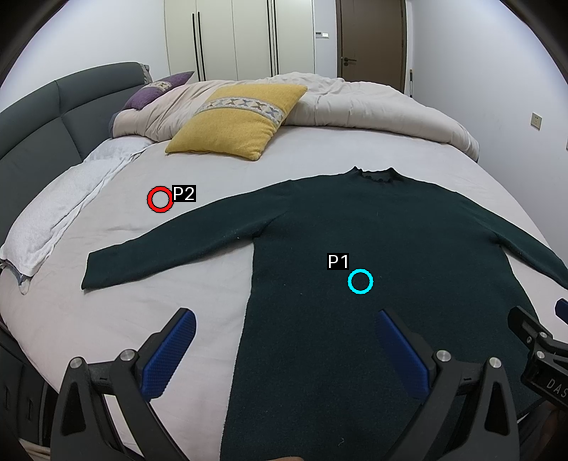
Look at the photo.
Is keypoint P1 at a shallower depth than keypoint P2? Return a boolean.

true

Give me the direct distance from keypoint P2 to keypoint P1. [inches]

approx. 18.2 inches

